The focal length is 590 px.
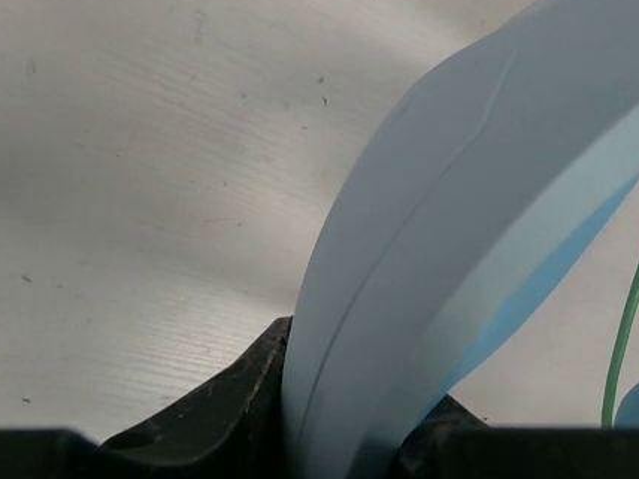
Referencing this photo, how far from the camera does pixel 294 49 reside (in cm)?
25.5

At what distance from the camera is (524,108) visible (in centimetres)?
6.7

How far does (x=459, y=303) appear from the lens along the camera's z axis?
0.206 feet

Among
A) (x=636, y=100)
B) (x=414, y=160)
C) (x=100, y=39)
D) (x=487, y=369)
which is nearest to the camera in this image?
(x=636, y=100)

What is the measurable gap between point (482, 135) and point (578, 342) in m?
0.287

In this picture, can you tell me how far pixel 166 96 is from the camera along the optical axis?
0.245m

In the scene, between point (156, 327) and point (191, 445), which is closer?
point (191, 445)

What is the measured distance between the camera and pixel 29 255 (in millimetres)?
240

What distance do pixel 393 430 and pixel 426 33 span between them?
23.4 centimetres

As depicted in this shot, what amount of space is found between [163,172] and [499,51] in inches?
7.52

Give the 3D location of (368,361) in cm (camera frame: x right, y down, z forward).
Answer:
(0.6, 1.5, 7.1)

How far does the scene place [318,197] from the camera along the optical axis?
0.267 m

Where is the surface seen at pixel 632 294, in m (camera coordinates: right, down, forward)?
(0.178, 0.031, 0.320)

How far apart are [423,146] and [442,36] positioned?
0.212 meters

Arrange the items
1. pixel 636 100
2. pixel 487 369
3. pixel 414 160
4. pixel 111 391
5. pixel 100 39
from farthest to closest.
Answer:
pixel 487 369
pixel 111 391
pixel 100 39
pixel 414 160
pixel 636 100

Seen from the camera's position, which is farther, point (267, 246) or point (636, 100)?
point (267, 246)

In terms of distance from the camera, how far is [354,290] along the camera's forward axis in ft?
0.253

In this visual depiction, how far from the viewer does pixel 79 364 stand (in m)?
0.251

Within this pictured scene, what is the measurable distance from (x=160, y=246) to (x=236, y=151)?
5.2 centimetres

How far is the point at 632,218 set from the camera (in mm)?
314

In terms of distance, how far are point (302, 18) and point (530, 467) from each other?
245mm

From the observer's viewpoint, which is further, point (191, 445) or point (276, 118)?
point (276, 118)

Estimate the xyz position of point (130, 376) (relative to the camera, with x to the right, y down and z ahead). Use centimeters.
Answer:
(-8.2, 6.0, 25.7)
